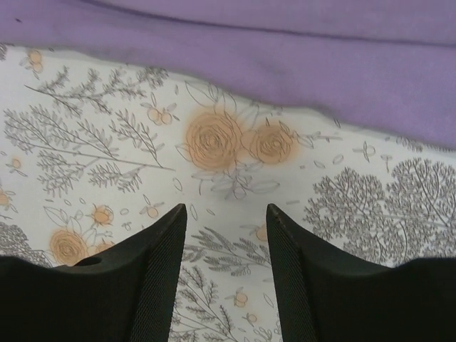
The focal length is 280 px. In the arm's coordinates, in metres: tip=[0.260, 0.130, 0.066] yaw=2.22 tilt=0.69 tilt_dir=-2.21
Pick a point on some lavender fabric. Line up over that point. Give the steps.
Lavender fabric: at (390, 81)
Spot straight below the gripper: (243, 184)
Error right in the image ≈ 0.088 m
Error up in the image ≈ 0.068 m
Image right, in the arm's axes = (cos(yaw), sin(yaw)) = (cos(2.22), sin(2.22)) = (-0.605, 0.797)
Image up, in the arm's axes = (-sin(yaw), cos(yaw)) = (-0.797, -0.605)
Move = error right · image right + error up · image up = 0.088 · (-0.605, 0.797) + 0.068 · (-0.797, -0.605) = (-0.107, 0.029) m
Goal = tip + move = (0.260, 0.130) + (-0.107, 0.029) = (0.153, 0.159) m
Length of the move = √((-0.107)² + 0.029²) = 0.111 m
Lined up already (within 0.02 m)? 0.111 ≥ 0.02, so no
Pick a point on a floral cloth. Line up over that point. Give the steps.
Floral cloth: at (110, 144)
Spot straight below the gripper: (243, 184)
Error right in the image ≈ -0.105 m
Error up in the image ≈ 0.027 m
Image right, in the arm's axes = (cos(yaw), sin(yaw)) = (cos(2.22), sin(2.22)) = (-0.605, 0.797)
Image up, in the arm's axes = (-sin(yaw), cos(yaw)) = (-0.797, -0.605)
Move = error right · image right + error up · image up = -0.105 · (-0.605, 0.797) + 0.027 · (-0.797, -0.605) = (0.042, -0.100) m
Goal = tip + move = (0.260, 0.130) + (0.042, -0.100) = (0.302, 0.030) m
Length of the move = √(0.042² + (-0.100)²) = 0.108 m
Lined up already (within 0.02 m)? 0.108 ≥ 0.02, so no
